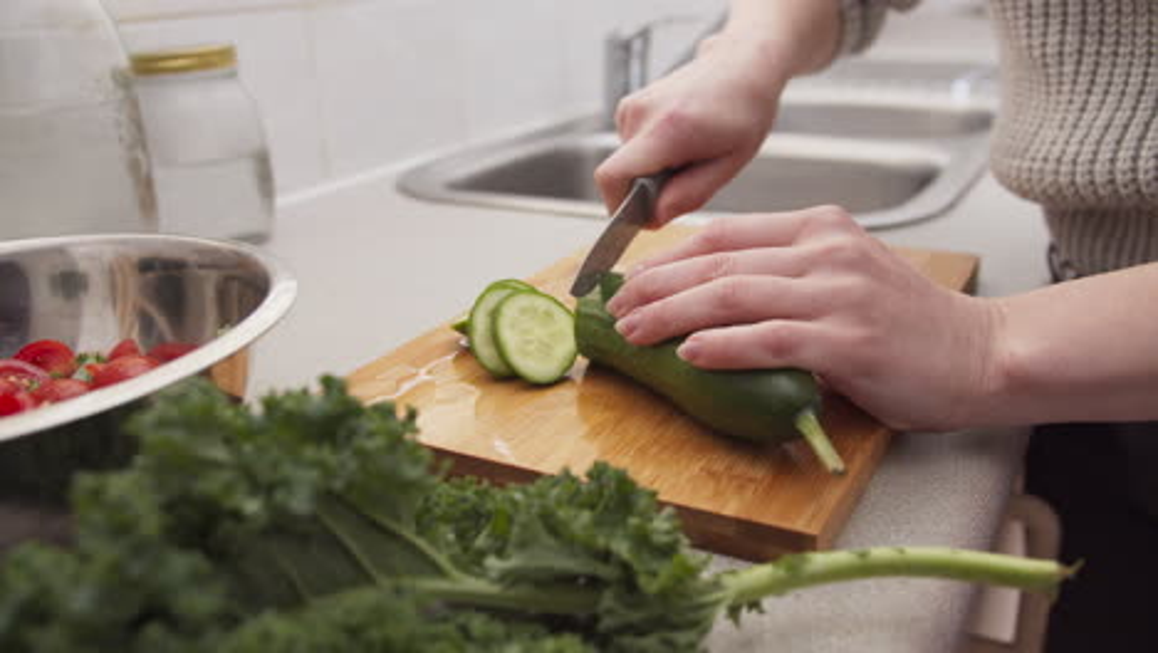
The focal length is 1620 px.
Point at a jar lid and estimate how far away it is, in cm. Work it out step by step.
Location: (184, 60)
Endpoints: (132, 63), (236, 55)
Span in pixels = √((236 - 132)² + (63 - 55)²) = 104 px
Real span ≈ 6.4 cm
Depth = focal length × real span / span in pixels = 1620 × 6.4 / 104 = 99.7 cm
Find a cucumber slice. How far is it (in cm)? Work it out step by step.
Location: (486, 330)
Endpoints: (491, 374), (493, 283)
Span in pixels = √((493 - 491)² + (374 - 283)²) = 91 px
Real span ≈ 4.7 cm
Depth = focal length × real span / span in pixels = 1620 × 4.7 / 91 = 83.7 cm
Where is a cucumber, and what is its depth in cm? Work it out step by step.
Location: (703, 387)
Endpoints: (575, 320), (842, 461)
Span in pixels = √((842 - 575)² + (461 - 320)²) = 302 px
Real span ≈ 13.9 cm
Depth = focal length × real span / span in pixels = 1620 × 13.9 / 302 = 74.6 cm
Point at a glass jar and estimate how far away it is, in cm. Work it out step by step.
Location: (206, 144)
Endpoints: (174, 50), (236, 238)
Span in pixels = √((236 - 174)² + (238 - 50)²) = 198 px
Real span ≈ 12.6 cm
Depth = focal length × real span / span in pixels = 1620 × 12.6 / 198 = 103.1 cm
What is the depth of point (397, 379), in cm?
83.3
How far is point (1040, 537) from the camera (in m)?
0.983
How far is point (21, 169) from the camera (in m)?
0.864
